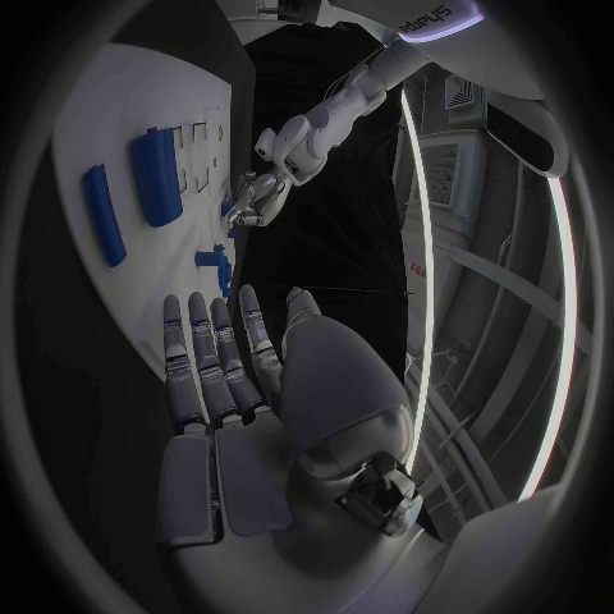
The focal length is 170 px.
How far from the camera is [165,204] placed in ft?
0.313

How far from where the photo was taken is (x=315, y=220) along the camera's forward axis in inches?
35.56

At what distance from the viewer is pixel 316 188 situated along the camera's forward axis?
876 mm

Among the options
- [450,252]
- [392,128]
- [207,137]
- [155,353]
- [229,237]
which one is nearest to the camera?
[155,353]

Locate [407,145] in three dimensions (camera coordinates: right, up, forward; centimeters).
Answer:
(178.6, 219.0, 209.0)

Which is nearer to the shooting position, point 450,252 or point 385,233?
point 385,233

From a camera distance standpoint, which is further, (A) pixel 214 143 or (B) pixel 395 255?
(B) pixel 395 255

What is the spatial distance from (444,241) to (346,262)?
190.6 cm

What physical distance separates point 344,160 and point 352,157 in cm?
7.9

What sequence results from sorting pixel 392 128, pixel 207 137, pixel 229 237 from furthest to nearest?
1. pixel 392 128
2. pixel 229 237
3. pixel 207 137

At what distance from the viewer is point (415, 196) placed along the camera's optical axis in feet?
7.661

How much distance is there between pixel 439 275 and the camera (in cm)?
191.0

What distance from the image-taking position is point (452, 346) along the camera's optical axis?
190.7 centimetres

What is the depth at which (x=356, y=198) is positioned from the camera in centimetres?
100.1

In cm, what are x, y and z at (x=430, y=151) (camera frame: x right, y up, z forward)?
(194.8, 188.5, 175.8)

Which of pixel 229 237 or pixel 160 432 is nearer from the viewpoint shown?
pixel 160 432

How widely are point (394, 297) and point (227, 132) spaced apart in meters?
1.274

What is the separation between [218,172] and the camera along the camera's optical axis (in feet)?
0.751

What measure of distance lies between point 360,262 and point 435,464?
8.766ft

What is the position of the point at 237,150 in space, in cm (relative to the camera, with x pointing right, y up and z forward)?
(-16.4, 32.2, 35.5)

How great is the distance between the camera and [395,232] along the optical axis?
3.872 feet

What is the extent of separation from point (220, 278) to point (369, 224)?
105.2cm

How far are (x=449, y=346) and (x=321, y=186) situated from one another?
2521mm
